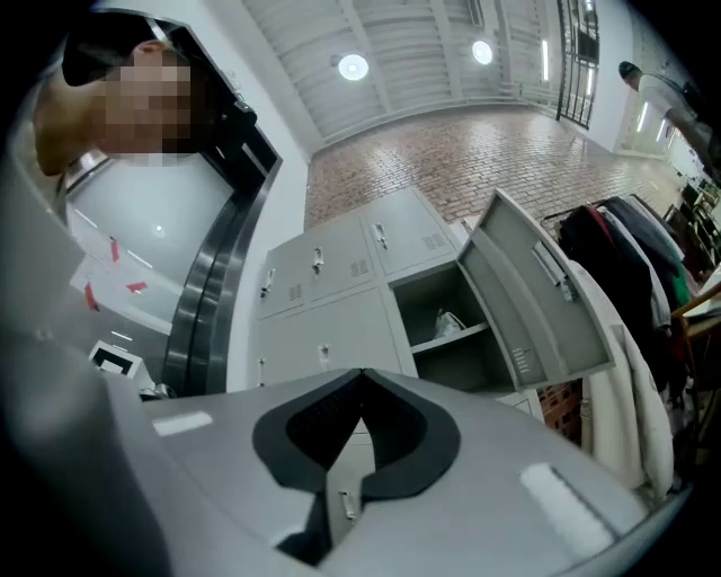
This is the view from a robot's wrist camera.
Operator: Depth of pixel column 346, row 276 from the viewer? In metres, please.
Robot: That's 0.628 metres.
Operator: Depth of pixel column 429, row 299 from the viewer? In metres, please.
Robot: That's 0.688 metres.
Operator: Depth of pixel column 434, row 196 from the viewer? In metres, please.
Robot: That's 1.232 metres.
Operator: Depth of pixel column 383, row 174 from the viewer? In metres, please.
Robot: That's 1.651 metres.
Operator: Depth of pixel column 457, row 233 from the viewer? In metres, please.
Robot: That's 0.998 metres.
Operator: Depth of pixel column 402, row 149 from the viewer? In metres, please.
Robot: That's 1.818 metres.
